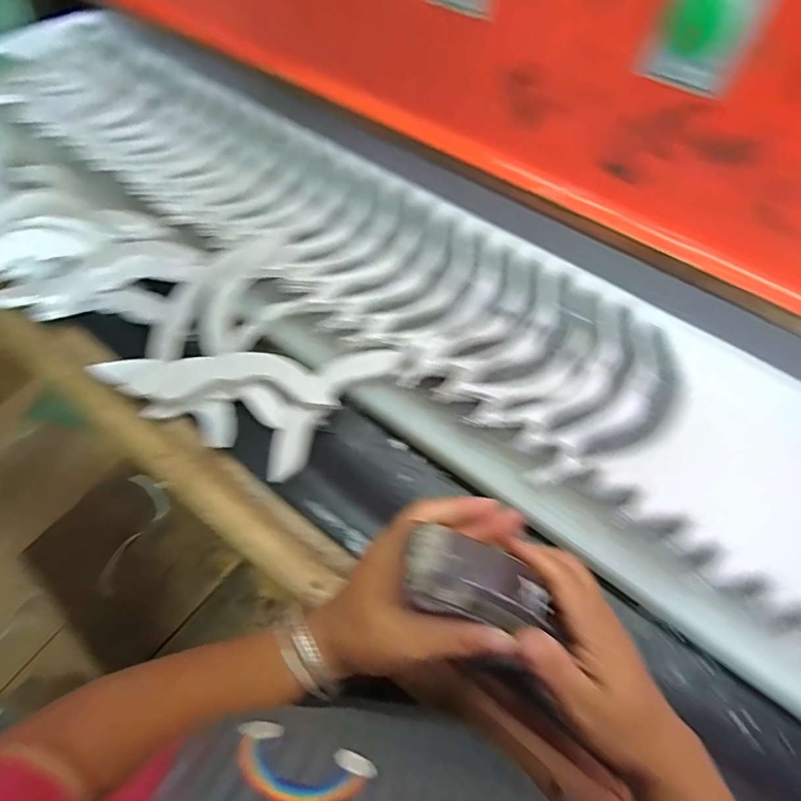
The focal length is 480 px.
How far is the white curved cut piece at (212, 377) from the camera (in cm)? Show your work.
Opposite edges: (91, 374), (321, 380)
Actual size ≈ 25.6 cm
Size in the image = √((321 - 91)² + (380 - 374)²) = 230 px
Depth = focal length · actual size / size in the image = 480 · 25.6 / 230 = 53.4 cm
